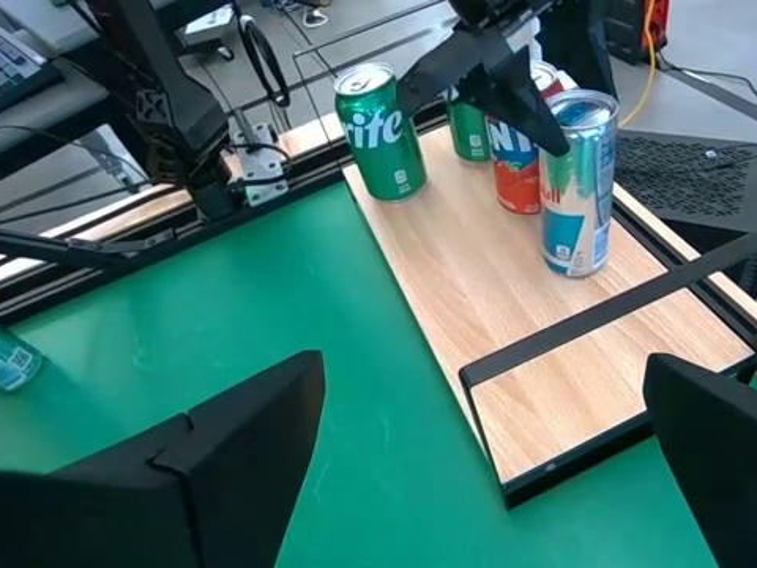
**Where in the image do you see the blue-and-silver can, and how far from the camera (in centimetres)?**
[576, 186], 35.2 cm

